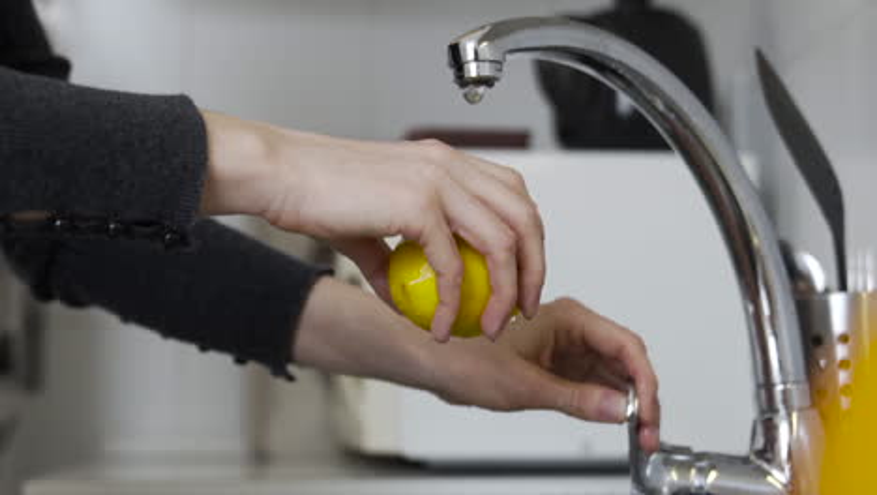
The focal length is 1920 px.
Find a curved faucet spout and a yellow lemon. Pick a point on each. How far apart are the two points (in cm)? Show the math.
Curved faucet spout: at (692, 149), depth ≈ 104.6 cm
Yellow lemon: at (426, 287), depth ≈ 101.4 cm
Difference in the image plane ≈ 16.3 cm
Depth difference = 104.6 - 101.4 = 3.2 cm
Straight-line distance = sqrt(difference in the image plane^2 + depth difference^2) = sqrt(16.3^2 + 3.2^2) = 16.6 cm
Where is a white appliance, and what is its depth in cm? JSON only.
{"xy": [619, 276], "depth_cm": 198.0}
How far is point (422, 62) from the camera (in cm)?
272.1
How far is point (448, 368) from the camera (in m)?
1.236
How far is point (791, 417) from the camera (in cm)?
104.9
